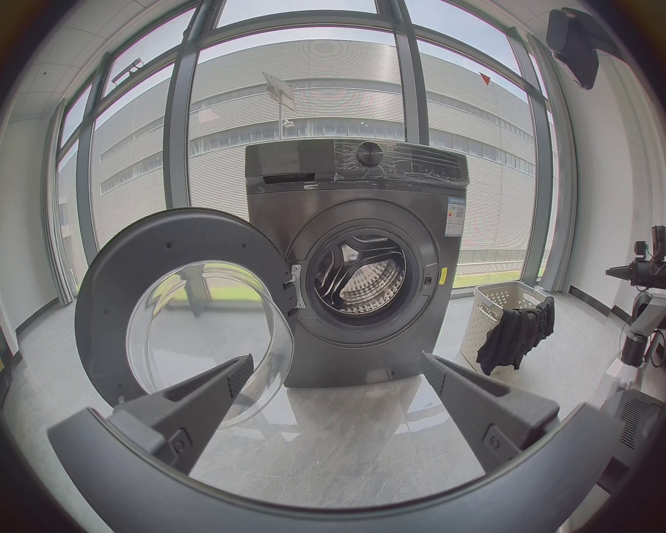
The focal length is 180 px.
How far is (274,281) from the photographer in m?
0.378

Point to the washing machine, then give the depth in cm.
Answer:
(360, 208), 41.3 cm

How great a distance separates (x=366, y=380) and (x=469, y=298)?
3.779ft

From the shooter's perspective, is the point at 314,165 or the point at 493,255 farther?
the point at 493,255

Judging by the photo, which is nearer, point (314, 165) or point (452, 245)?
point (314, 165)

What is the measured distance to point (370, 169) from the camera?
373 mm

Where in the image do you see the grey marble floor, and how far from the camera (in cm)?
[348,431], 46.8 cm

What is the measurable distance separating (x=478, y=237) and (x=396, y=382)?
1.240 meters

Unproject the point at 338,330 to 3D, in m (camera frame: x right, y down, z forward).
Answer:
(0.018, 0.195, 0.530)

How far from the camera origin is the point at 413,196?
404mm

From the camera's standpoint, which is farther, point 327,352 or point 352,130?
point 352,130

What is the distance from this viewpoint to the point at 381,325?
535mm

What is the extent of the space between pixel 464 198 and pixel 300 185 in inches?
17.32

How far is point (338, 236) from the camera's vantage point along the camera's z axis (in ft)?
1.433

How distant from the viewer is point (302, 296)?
0.484m

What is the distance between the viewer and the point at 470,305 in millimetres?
1118

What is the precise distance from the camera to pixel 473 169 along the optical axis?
976 mm

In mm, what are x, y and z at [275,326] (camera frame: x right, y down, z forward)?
(-107, 113, 321)

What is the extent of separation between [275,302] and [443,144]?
129.6 cm
